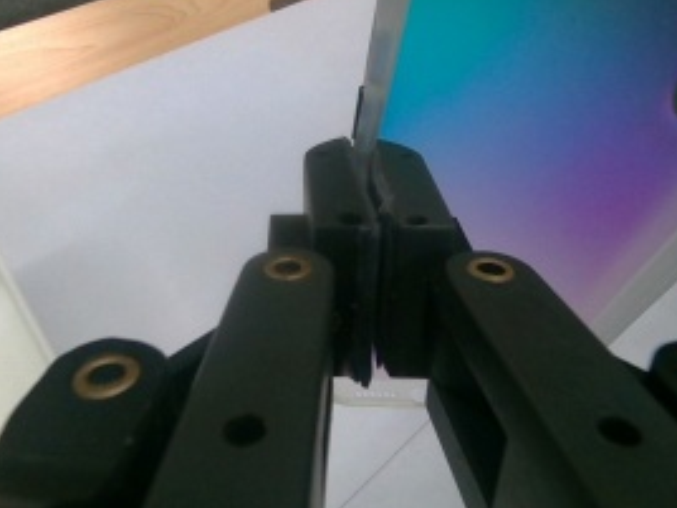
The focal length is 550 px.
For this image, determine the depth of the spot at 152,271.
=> Estimated at 11.8 inches.
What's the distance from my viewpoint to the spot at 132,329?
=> Approximately 11.0 inches.
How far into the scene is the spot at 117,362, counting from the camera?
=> 2.6 inches.
